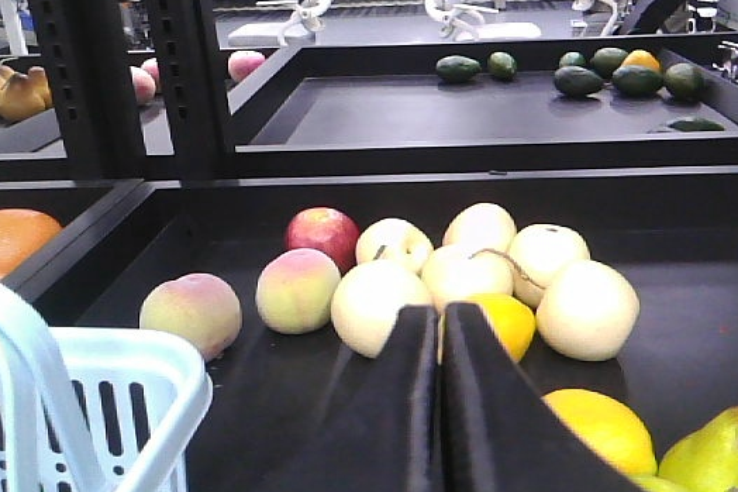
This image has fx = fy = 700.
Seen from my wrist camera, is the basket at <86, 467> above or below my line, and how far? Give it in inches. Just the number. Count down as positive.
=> 4.7
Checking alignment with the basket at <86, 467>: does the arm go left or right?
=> left
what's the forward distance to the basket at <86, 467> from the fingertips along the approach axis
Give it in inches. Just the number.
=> 4.0
